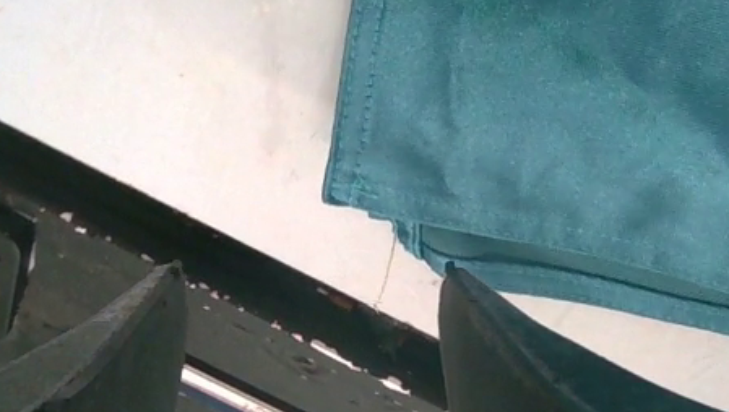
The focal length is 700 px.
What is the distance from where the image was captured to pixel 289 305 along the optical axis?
0.238m

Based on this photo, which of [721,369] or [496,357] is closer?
[496,357]

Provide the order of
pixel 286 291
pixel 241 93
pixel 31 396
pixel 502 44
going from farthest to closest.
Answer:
pixel 286 291 > pixel 241 93 > pixel 502 44 > pixel 31 396

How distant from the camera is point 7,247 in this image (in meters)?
0.229

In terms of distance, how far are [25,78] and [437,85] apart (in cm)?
11.8

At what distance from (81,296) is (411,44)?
160 mm

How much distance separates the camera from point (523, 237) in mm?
188

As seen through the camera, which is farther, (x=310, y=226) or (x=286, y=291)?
(x=286, y=291)

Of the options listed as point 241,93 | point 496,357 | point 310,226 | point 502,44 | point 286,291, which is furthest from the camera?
point 286,291

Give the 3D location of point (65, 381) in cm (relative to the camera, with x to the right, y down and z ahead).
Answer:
(-3.7, 2.2, 8.3)

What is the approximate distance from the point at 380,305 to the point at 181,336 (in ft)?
0.306

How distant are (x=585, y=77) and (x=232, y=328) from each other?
5.77 inches

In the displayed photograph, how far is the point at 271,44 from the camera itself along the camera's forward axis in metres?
0.173

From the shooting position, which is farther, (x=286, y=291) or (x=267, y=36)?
(x=286, y=291)

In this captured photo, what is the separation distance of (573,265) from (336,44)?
8.8 cm

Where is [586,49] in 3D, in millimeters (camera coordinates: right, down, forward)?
(48, -34, 156)

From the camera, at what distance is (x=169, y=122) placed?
195 mm

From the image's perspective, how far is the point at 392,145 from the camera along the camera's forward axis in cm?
18.1

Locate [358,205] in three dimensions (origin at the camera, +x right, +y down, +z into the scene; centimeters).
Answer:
(-0.2, 0.0, 19.2)

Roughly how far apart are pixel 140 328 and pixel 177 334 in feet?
0.102

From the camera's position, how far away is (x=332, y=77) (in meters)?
0.176

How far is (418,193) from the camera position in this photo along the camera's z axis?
18.8cm

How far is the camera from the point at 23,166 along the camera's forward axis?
0.731 feet
